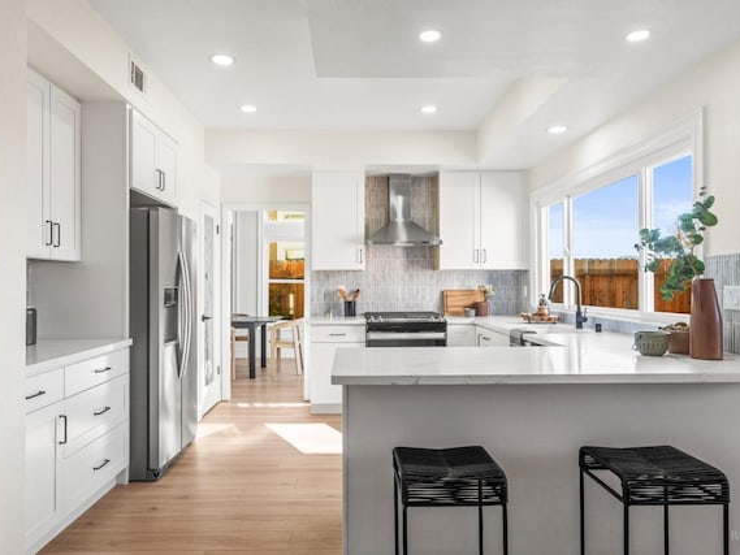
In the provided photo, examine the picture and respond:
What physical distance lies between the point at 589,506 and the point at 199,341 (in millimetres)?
3469

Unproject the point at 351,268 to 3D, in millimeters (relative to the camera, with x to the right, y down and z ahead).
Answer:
(-173, -86, 5428)

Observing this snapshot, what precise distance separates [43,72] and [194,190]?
6.26 ft

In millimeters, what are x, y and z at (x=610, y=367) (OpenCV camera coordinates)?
(895, 334, 2156)

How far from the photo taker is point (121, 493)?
327 cm

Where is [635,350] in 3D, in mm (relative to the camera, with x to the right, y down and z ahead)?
(1187, 326, 2595)

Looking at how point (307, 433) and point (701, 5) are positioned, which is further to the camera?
point (307, 433)

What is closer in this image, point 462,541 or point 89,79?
point 462,541

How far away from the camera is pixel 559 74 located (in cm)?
291

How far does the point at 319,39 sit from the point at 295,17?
2.08ft

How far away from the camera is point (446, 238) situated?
18.1ft

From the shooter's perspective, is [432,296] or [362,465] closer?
[362,465]

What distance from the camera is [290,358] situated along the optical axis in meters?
8.40

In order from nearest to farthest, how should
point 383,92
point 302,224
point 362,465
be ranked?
point 362,465, point 383,92, point 302,224

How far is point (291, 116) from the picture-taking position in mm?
4720

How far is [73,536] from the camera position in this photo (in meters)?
2.71

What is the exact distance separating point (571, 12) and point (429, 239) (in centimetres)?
321

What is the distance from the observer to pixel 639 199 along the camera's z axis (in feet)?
11.9

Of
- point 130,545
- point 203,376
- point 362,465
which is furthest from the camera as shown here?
point 203,376

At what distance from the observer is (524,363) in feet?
7.31

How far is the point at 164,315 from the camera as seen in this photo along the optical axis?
3.56 meters

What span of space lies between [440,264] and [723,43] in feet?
10.6

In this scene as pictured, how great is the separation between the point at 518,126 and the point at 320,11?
2148mm
